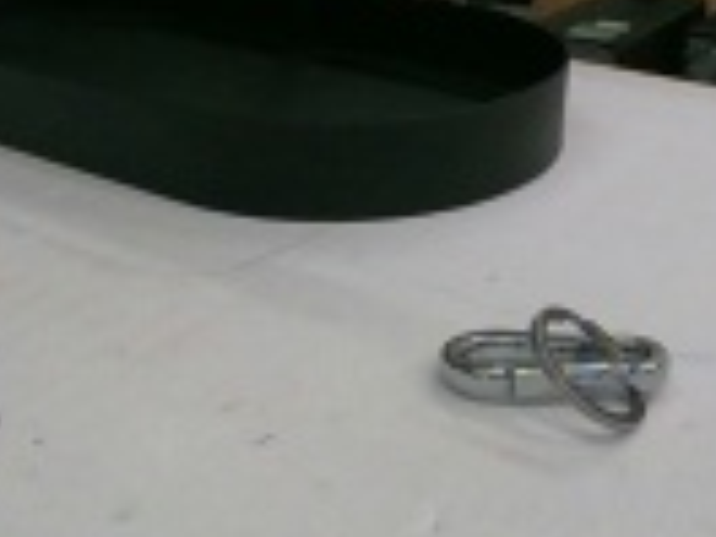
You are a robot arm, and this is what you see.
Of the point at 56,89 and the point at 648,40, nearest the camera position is the point at 56,89.
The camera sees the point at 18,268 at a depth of 0.317 m.
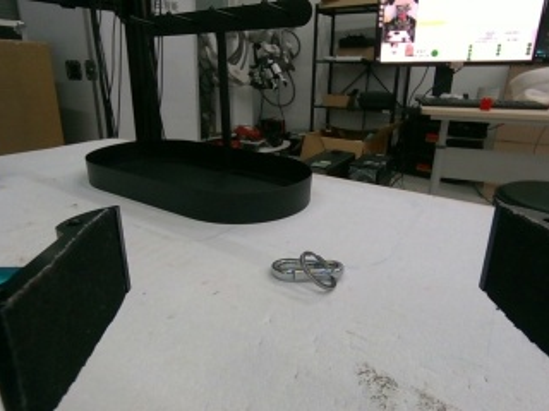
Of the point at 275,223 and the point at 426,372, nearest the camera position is the point at 426,372.
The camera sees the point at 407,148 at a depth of 2.882 m.
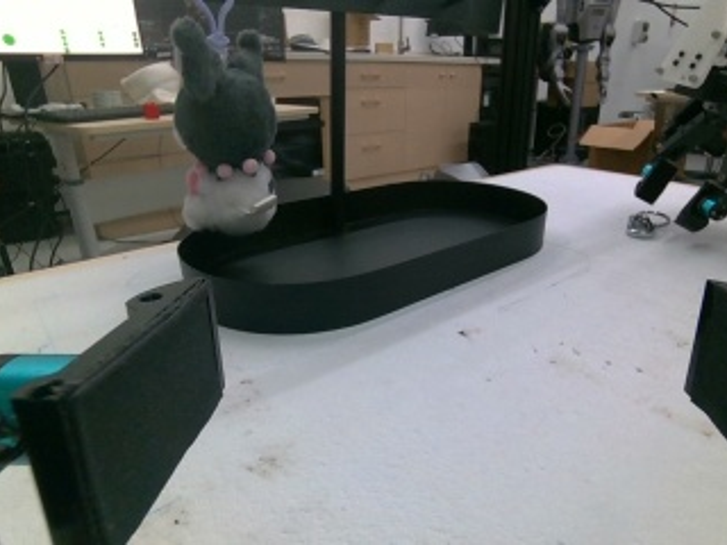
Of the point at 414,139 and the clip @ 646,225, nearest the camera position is the clip @ 646,225.
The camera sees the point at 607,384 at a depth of 0.213 m.
